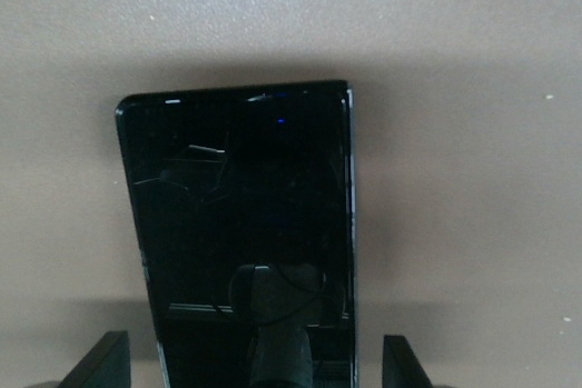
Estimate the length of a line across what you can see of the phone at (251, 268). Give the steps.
Actual span ≈ 6.6 cm
Edge pixels: (143, 271), (354, 267)
Apparent span = sqrt((354 - 143)^2 + (271 - 267)^2) = 211 px
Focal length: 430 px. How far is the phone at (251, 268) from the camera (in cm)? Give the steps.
Depth = focal length * actual span / apparent span = 430 * 6.6 / 211 = 13.5 cm
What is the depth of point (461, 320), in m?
0.160
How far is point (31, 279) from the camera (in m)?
0.155
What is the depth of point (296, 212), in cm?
12.7
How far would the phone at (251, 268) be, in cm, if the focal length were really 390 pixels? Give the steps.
Depth = focal length * actual span / apparent span = 390 * 6.6 / 211 = 12.2 cm
